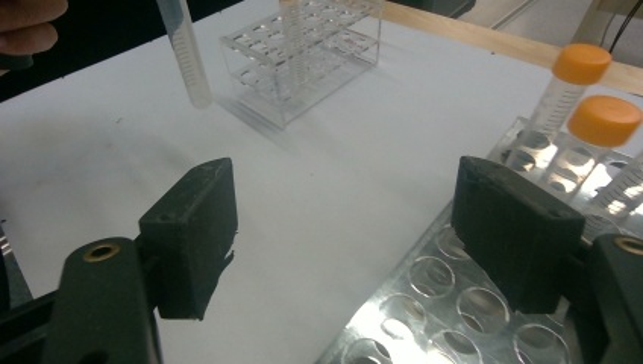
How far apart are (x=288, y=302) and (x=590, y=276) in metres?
0.18

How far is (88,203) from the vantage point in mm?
285

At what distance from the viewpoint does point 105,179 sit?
0.994 ft

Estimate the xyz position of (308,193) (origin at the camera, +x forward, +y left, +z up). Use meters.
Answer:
(0.277, 0.010, -0.010)

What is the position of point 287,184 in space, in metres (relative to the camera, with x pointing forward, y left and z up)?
(0.285, 0.029, -0.002)

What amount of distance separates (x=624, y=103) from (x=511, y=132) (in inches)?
3.02

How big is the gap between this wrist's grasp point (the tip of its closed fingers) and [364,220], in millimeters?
147

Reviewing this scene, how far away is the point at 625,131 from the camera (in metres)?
0.12

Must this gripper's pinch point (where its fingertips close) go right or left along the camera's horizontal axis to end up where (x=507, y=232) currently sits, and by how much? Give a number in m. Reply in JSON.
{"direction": "right", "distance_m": 0.036}

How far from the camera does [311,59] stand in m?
0.34

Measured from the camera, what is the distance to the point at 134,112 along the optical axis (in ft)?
1.21

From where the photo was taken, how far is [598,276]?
6.1cm

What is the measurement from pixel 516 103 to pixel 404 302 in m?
0.28

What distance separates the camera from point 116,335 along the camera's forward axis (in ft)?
0.16

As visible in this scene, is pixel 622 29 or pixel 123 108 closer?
pixel 123 108

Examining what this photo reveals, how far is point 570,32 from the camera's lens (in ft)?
5.90

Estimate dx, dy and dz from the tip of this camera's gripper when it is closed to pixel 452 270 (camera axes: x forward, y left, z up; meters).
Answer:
(0.034, -0.050, -0.033)

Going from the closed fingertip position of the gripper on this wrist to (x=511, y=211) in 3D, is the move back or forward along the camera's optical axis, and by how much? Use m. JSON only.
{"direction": "back", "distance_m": 0.034}

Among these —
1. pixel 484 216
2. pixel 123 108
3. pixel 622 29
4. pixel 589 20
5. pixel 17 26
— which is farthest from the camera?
pixel 589 20

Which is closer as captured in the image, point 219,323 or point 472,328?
point 472,328

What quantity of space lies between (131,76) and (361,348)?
1.438 feet

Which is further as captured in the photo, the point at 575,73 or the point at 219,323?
the point at 219,323

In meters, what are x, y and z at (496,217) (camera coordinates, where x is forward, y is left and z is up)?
(0.083, -0.045, -0.009)

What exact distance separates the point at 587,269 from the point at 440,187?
0.21 m

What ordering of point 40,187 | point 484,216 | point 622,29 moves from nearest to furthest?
point 484,216, point 40,187, point 622,29

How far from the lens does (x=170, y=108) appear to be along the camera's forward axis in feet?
1.21

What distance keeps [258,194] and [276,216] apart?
28 millimetres
